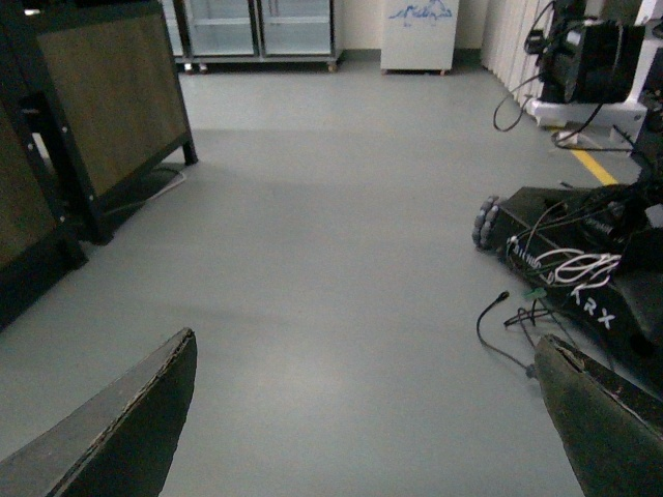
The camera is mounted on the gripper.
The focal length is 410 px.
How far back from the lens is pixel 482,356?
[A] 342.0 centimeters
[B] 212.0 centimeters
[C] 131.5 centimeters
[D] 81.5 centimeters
[D] 81.5 centimeters

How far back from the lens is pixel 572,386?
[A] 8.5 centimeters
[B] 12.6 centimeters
[A] 8.5 centimeters

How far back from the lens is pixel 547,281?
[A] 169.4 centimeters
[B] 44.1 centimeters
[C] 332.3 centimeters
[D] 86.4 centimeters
[D] 86.4 centimeters

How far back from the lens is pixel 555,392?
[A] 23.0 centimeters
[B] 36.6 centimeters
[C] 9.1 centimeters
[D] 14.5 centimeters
[C] 9.1 centimeters

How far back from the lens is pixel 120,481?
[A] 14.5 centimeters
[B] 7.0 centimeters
[B] 7.0 centimeters

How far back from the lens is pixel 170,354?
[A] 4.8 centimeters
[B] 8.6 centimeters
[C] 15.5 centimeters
[B] 8.6 centimeters

